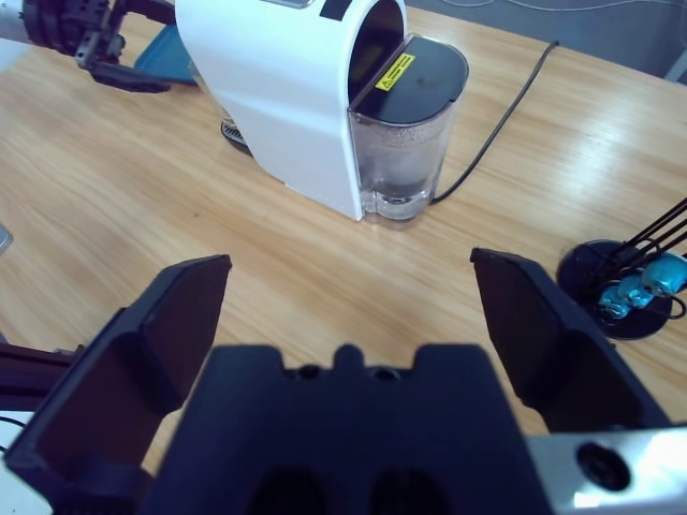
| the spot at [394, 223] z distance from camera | 389 mm |
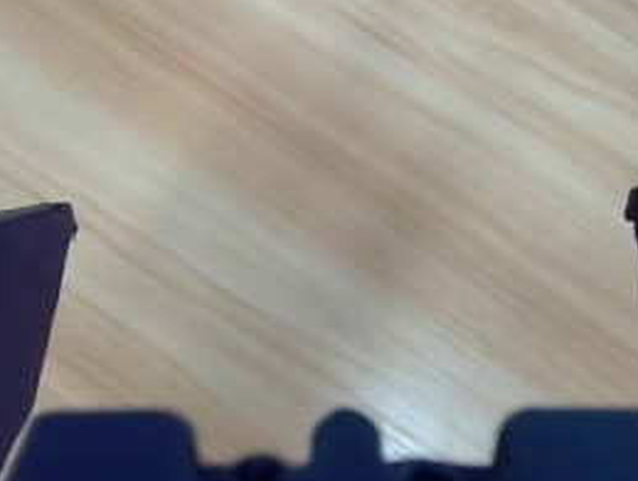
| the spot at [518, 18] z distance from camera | 346 mm |
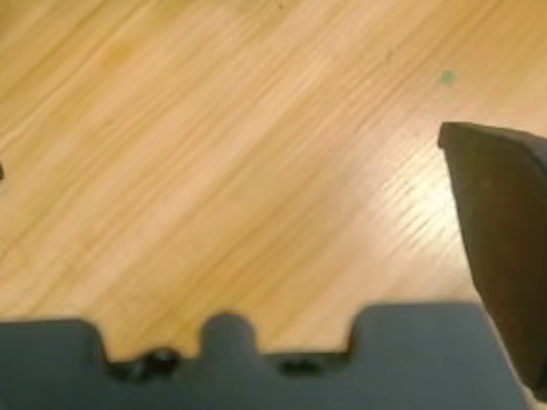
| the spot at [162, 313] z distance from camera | 267 mm |
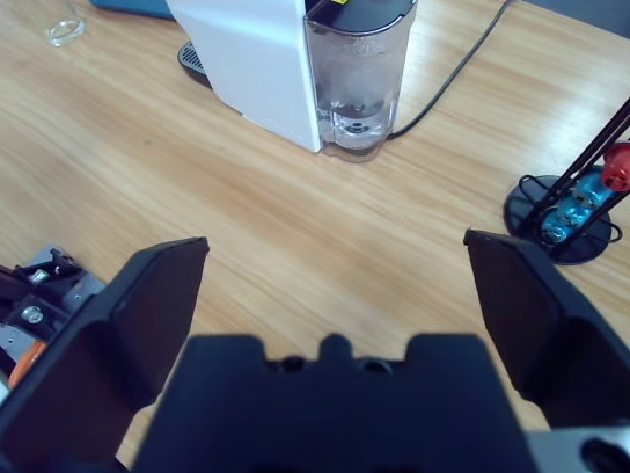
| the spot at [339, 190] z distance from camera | 418 mm |
